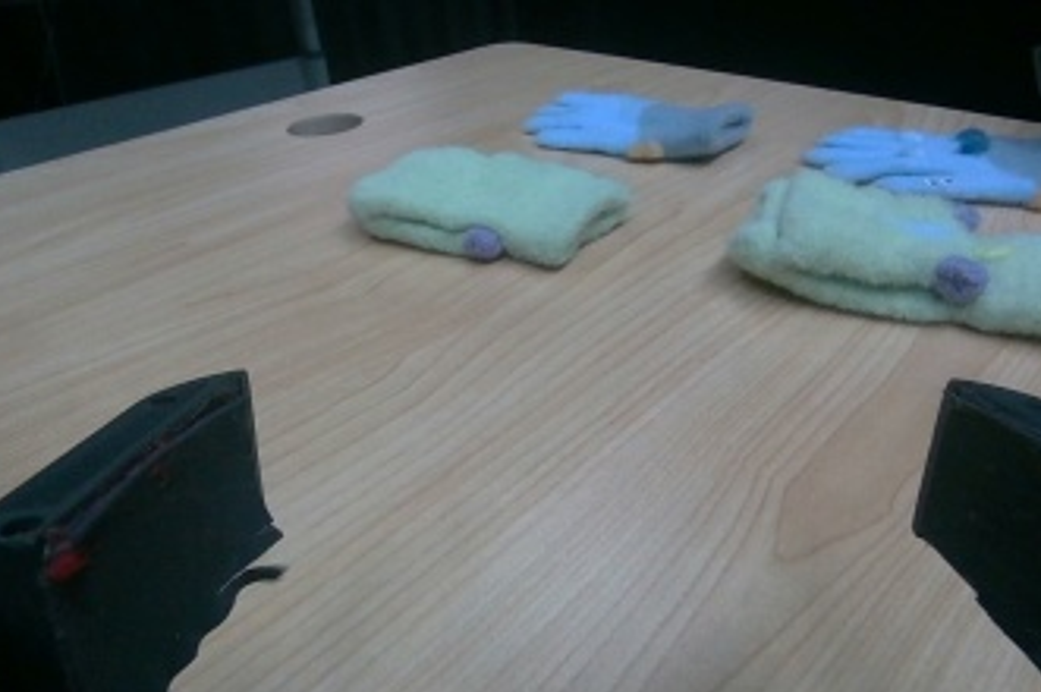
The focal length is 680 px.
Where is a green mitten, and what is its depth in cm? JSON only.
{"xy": [463, 202], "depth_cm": 28.2}
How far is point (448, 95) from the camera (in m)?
0.487
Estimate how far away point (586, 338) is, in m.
0.230
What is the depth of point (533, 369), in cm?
21.7
